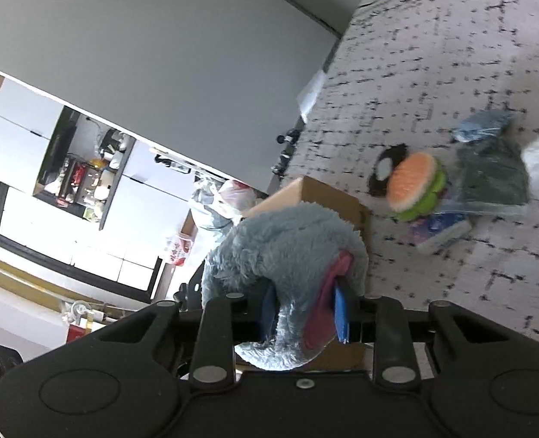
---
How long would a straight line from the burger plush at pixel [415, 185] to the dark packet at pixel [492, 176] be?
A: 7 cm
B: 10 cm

A: 7 cm

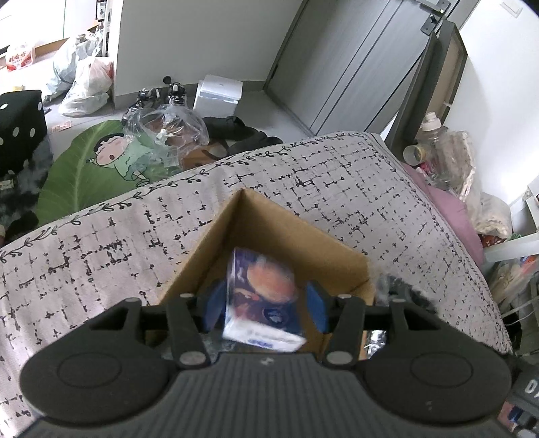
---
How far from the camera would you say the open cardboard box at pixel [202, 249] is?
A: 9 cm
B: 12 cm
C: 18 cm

C: 18 cm

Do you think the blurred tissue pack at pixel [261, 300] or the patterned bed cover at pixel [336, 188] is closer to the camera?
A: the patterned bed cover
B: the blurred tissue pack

B: the blurred tissue pack

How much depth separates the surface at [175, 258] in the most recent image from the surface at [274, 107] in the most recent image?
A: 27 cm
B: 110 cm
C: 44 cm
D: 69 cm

B: 110 cm

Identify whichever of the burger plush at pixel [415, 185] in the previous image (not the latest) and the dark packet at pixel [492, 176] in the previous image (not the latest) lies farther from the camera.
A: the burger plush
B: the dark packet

A: the burger plush

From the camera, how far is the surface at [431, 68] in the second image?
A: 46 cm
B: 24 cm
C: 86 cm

A: 46 cm

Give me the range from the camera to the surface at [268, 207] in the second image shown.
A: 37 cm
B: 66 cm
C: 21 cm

C: 21 cm

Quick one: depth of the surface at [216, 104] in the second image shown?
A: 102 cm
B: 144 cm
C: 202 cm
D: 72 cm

A: 102 cm

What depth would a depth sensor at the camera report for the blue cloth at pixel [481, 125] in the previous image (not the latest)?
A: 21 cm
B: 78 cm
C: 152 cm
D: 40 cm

A: 21 cm

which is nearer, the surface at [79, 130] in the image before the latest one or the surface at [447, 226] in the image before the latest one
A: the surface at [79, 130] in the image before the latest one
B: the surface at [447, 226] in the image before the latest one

B: the surface at [447, 226] in the image before the latest one

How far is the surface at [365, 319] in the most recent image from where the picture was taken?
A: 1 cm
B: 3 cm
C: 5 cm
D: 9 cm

D: 9 cm

